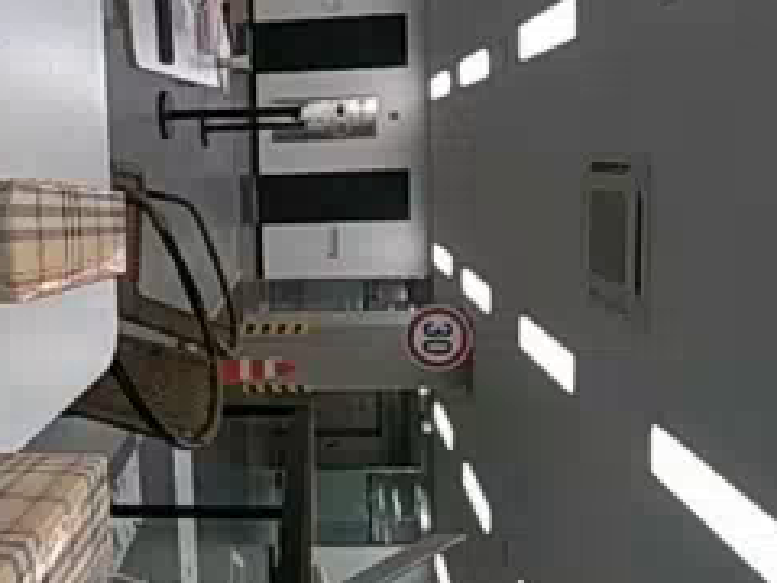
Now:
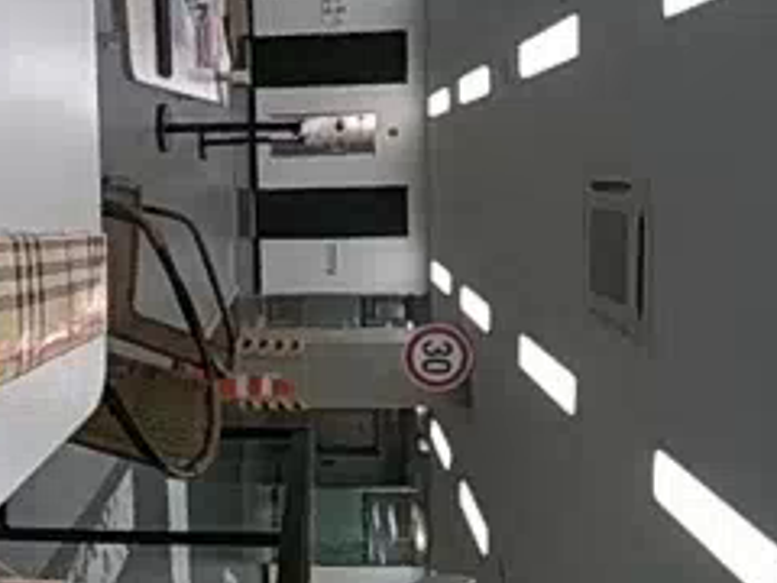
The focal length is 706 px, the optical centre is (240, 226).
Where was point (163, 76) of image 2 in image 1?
[165, 63]
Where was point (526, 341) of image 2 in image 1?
[526, 322]
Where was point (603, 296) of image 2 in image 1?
[602, 277]
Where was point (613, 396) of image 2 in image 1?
[612, 375]
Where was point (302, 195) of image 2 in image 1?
[304, 180]
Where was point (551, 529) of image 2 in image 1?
[552, 506]
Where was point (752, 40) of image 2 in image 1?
[746, 20]
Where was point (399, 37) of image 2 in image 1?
[399, 20]
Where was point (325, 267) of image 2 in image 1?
[327, 251]
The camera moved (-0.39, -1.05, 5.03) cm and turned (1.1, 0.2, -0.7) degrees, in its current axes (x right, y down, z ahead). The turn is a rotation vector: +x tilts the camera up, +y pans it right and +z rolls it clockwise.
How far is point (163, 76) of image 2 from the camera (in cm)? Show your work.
Match in image 1: (165, 63)
Lens distortion: small
With the camera's turn undone = (165, 63) rotated by (-1.1, -0.2, 0.7) degrees = (165, 76)
Parallax in x = 165 − 163 = 2 px, too small to triangulate
Estimated depth ≈ 131.3 cm
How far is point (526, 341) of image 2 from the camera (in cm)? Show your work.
Match in image 1: (526, 322)
Lens distortion: small
With the camera's turn undone = (526, 322) rotated by (-1.1, -0.2, 0.7) degrees = (523, 339)
Parallax in x = 523 − 526 = -3 px, too small to triangulate
Estimated depth ≈ 560.8 cm
